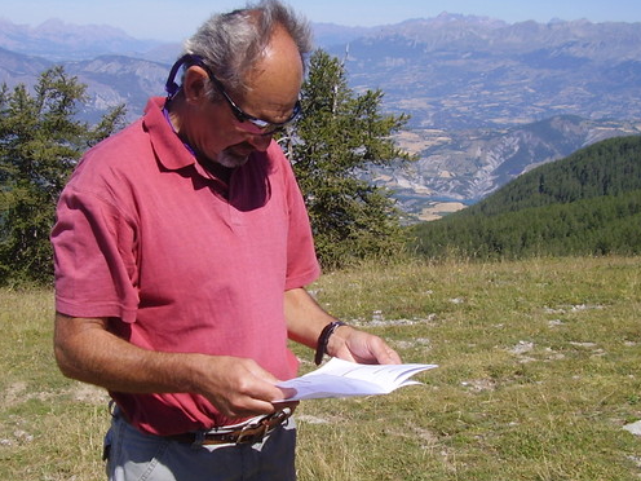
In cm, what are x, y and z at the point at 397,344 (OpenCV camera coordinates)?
(92, 125, 814)

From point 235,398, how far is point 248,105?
0.81 meters

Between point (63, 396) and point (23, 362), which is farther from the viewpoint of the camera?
point (23, 362)

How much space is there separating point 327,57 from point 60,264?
24557mm

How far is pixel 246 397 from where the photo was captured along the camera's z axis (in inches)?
65.6

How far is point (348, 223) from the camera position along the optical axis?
25.5m

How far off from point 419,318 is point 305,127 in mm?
17268

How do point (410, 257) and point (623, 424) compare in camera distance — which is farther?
point (410, 257)

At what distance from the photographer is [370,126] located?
2647cm

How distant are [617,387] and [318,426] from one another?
8.99 feet

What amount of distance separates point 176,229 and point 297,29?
0.68 m

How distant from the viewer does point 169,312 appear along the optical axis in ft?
6.15

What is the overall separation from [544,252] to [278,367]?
13.5 metres

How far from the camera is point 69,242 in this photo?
174 cm

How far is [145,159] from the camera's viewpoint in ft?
6.06

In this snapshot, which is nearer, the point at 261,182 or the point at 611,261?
the point at 261,182

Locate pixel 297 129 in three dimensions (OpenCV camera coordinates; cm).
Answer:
(-87, -419, 2573)

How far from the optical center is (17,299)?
1337cm

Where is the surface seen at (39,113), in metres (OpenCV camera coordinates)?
(-12.85, -5.83, 30.31)

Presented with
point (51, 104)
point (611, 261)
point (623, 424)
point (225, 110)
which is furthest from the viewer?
point (51, 104)

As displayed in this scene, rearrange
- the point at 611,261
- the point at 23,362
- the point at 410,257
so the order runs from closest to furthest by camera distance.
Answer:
the point at 23,362 → the point at 611,261 → the point at 410,257

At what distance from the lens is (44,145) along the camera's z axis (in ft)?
95.3

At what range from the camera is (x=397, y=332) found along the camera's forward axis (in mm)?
8599
